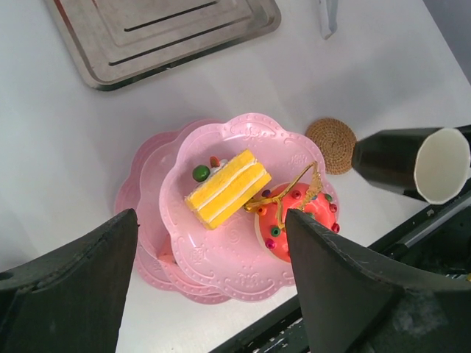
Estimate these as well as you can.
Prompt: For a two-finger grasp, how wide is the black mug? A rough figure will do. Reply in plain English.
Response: The true width of the black mug is 8 centimetres.

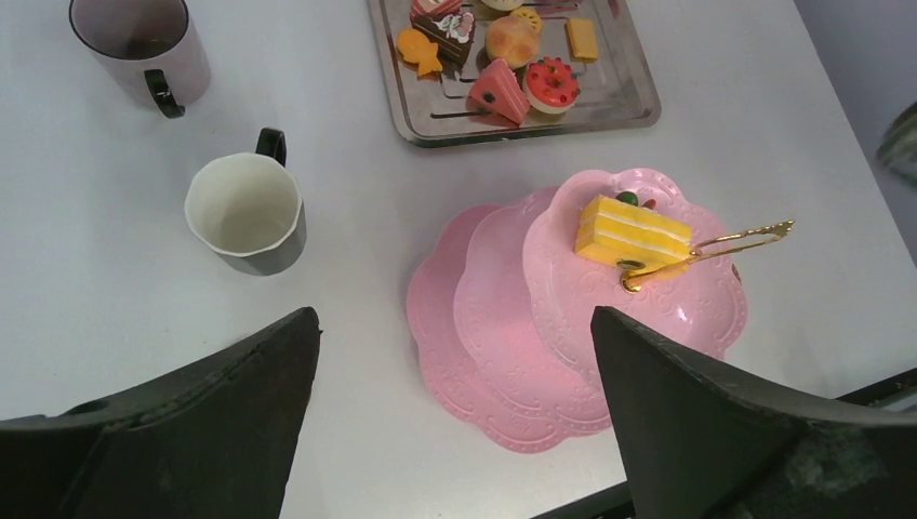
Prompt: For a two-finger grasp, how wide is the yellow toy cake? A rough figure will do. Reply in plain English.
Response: The true width of the yellow toy cake is 4 centimetres.

